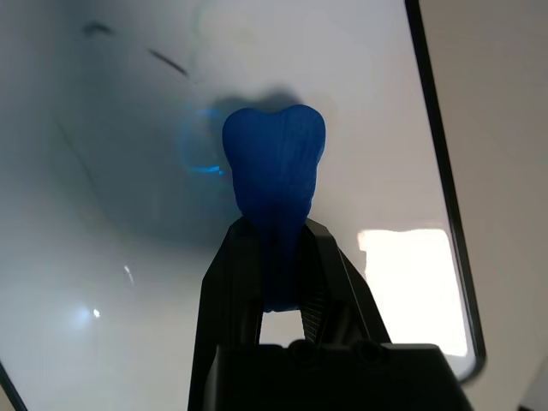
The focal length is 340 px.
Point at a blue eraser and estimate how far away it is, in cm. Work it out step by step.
Location: (272, 149)
Endpoints: (274, 113), (274, 310)
Size in pixels = 310 − 113 = 197 px
Physical size ≈ 7.3 cm
Depth = focal length × physical size / size in pixels = 340 × 7.3 / 197 = 12.6 cm
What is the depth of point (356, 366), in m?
0.062
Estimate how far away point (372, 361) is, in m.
0.064
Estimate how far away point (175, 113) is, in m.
0.140
